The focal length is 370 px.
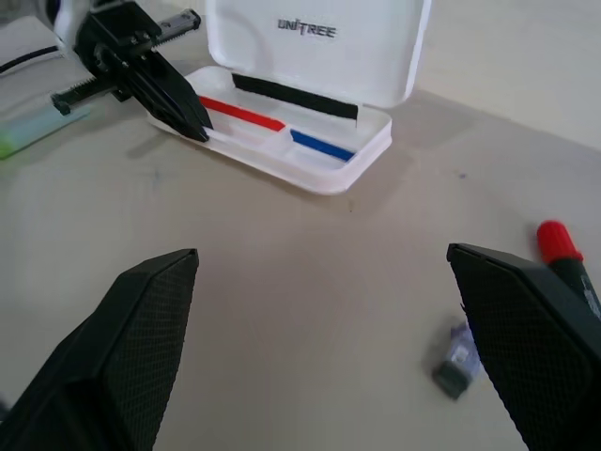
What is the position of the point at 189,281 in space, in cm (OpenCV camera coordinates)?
(-2.7, 1.5, 9.6)

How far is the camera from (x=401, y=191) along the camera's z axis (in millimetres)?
276

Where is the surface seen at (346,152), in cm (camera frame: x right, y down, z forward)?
(3.9, -5.6, 28.9)

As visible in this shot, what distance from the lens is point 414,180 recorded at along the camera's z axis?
0.28 metres

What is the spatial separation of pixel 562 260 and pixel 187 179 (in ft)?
0.84

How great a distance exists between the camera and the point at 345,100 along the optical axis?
11.83 inches

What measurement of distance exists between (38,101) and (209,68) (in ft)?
0.52

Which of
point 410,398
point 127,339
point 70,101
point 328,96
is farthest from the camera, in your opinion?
point 328,96

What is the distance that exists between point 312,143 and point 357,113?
4.5 centimetres

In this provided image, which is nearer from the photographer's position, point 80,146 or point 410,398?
point 410,398

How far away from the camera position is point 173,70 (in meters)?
0.28

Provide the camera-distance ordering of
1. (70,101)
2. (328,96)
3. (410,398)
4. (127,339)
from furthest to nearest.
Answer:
(328,96), (70,101), (410,398), (127,339)

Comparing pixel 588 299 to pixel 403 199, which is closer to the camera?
pixel 588 299

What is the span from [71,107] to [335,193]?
0.645 ft

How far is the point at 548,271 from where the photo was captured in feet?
0.24

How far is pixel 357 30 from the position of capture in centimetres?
26.6

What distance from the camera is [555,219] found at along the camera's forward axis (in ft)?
0.87

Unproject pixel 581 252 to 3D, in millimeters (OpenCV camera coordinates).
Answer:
(192, 18, 245)

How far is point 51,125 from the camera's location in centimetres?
30.3

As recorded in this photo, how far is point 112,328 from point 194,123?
237 mm

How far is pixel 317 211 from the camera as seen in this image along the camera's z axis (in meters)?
0.26

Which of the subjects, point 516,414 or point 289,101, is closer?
point 516,414

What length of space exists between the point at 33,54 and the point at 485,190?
462mm
